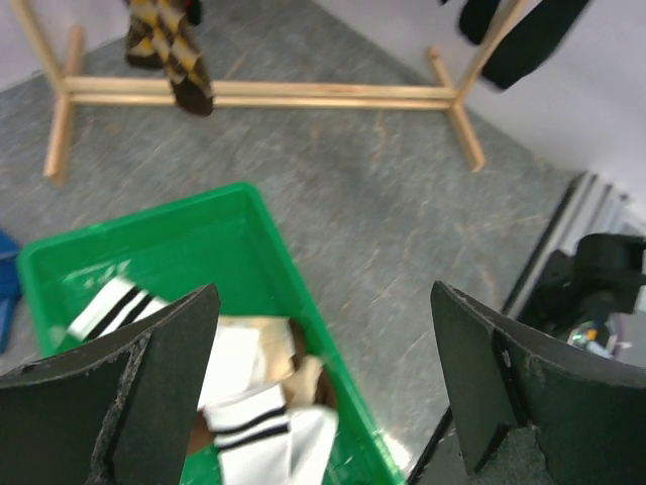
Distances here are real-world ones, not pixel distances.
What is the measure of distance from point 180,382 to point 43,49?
525 millimetres

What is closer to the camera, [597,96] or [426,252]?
[426,252]

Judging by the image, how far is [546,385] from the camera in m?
0.07

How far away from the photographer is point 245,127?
1.925ft

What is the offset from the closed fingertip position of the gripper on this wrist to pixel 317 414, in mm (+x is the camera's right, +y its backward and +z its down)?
(-10, -242, 151)

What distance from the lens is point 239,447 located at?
375mm

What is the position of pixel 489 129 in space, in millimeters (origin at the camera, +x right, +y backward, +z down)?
(285, -700, -204)

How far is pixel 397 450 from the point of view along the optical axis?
0.43 metres

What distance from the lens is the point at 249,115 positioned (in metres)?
0.60

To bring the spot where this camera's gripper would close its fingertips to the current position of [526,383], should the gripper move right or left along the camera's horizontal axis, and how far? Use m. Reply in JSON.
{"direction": "right", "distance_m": 0.041}

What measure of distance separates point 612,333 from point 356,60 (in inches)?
23.42

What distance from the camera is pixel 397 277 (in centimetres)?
52.4

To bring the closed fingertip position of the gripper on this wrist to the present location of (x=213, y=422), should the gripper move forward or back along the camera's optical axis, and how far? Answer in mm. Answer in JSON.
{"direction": "forward", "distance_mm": 214}

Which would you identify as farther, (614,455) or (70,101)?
(70,101)

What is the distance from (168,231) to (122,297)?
0.288 feet

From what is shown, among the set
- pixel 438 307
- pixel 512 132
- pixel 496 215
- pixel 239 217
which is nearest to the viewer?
pixel 438 307

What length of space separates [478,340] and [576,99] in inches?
27.63

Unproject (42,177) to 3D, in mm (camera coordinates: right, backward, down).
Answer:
(-355, -485, -83)

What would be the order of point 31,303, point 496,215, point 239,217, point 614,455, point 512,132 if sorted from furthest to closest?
point 512,132 > point 496,215 > point 239,217 > point 31,303 > point 614,455

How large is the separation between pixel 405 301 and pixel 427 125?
1.070 ft

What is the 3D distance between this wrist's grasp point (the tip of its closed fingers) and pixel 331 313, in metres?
0.34

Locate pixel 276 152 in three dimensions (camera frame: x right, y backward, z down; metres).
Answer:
(-0.077, -0.578, -0.134)

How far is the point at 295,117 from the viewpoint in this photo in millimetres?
616

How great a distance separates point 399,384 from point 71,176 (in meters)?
0.48

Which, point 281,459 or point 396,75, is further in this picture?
point 396,75

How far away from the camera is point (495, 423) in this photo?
0.303 ft

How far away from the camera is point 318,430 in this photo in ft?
1.25
